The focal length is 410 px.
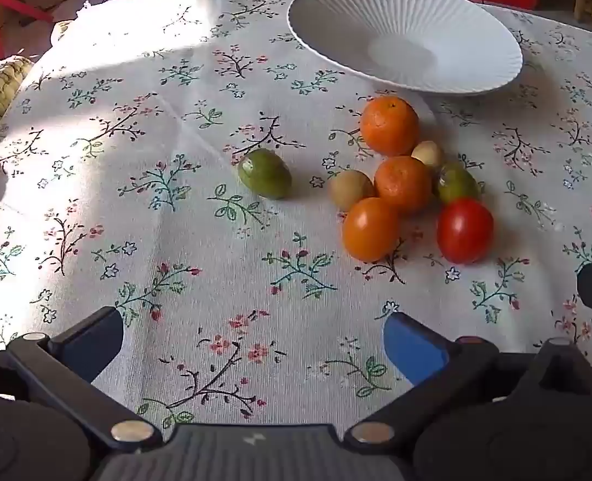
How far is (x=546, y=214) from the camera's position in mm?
250

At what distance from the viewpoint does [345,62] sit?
30.5cm

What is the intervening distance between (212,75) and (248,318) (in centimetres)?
22.1

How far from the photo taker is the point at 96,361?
0.11 meters

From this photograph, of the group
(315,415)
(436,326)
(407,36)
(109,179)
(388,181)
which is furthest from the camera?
(407,36)

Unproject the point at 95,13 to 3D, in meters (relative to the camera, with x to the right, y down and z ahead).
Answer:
(-0.241, -0.279, 0.401)

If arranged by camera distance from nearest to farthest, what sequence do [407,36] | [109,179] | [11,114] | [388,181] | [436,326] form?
[436,326] < [388,181] < [109,179] < [11,114] < [407,36]

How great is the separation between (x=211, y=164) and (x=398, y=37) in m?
0.23

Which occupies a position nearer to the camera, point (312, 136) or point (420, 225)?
point (420, 225)

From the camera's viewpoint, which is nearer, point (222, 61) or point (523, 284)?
point (523, 284)

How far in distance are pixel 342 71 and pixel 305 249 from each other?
18.2 cm

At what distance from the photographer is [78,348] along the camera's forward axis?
10.2 cm

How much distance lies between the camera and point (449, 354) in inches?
3.80

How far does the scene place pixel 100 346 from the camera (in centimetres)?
11.4

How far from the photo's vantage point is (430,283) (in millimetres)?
225

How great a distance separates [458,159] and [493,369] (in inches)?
8.61

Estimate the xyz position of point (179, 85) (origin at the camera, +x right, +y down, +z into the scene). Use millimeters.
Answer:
(-97, -132, 320)

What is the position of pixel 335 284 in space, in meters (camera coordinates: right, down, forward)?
(0.022, 0.024, 0.224)

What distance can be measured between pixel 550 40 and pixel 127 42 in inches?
19.97

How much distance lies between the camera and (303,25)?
0.31 metres

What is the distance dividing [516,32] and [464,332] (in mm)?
408

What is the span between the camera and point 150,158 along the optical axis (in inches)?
10.79

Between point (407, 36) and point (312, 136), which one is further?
point (407, 36)
